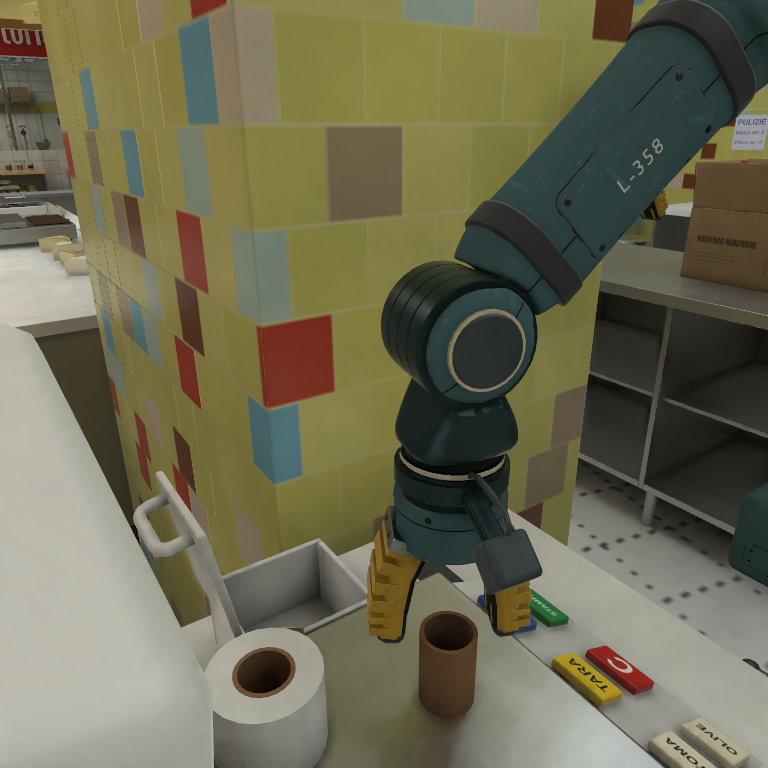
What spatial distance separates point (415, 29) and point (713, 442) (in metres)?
2.226

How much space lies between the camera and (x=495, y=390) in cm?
32.6

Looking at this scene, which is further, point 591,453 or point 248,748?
point 591,453

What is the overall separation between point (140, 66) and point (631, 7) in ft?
2.274

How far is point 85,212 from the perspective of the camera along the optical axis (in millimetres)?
1479

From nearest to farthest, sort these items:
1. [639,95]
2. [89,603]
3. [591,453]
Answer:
[89,603]
[639,95]
[591,453]

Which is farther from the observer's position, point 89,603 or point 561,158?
point 561,158

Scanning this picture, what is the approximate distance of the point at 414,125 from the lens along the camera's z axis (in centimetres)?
73.6

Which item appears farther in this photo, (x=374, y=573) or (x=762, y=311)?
(x=762, y=311)

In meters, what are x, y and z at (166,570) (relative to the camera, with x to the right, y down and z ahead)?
(-0.575, 0.493, 1.641)

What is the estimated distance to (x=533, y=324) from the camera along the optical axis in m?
0.327

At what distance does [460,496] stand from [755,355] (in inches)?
98.01

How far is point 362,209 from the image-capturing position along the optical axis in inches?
28.80

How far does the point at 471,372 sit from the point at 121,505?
1959 millimetres

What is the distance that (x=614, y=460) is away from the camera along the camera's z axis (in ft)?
7.783

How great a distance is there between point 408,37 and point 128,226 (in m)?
0.672

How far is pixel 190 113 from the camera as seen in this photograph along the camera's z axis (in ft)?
2.433

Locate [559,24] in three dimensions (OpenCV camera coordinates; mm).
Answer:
(229, -469, 811)

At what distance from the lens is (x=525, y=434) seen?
40.82 inches

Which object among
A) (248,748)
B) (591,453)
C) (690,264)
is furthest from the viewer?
(591,453)

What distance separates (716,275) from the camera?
2053 mm

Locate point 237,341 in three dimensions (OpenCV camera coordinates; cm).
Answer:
(-18.4, -5.3, 78.0)

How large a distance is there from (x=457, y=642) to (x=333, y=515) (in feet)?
1.392
